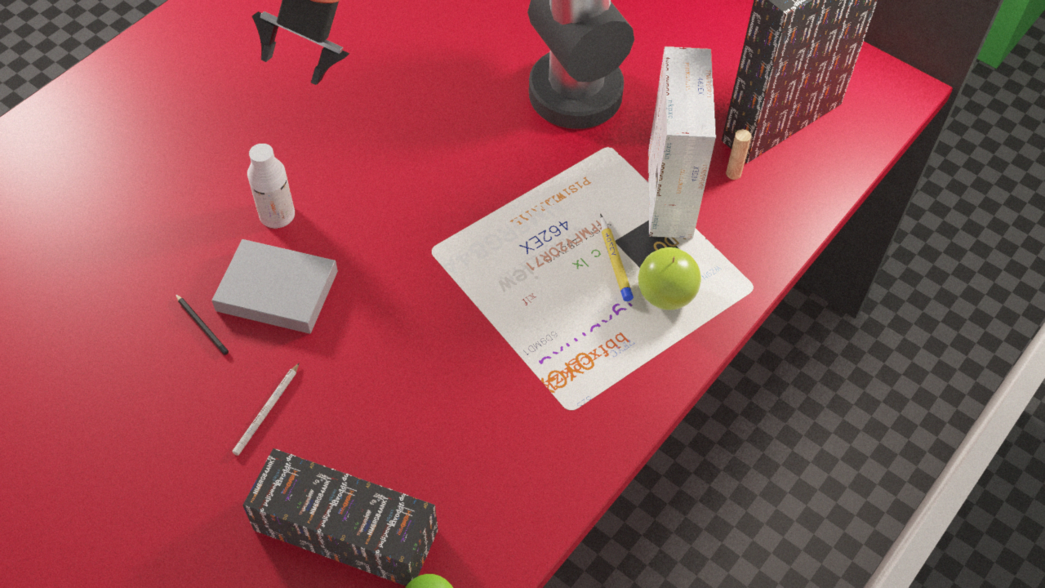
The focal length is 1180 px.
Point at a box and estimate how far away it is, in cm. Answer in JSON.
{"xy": [341, 517], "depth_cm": 129.2}
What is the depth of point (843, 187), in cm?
165.4
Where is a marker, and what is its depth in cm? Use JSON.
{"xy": [615, 261], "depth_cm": 156.0}
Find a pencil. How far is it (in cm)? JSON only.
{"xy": [202, 326], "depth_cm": 150.3}
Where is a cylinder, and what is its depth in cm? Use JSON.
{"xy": [738, 154], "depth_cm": 161.6}
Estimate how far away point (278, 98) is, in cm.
173.3
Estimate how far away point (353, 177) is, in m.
1.652
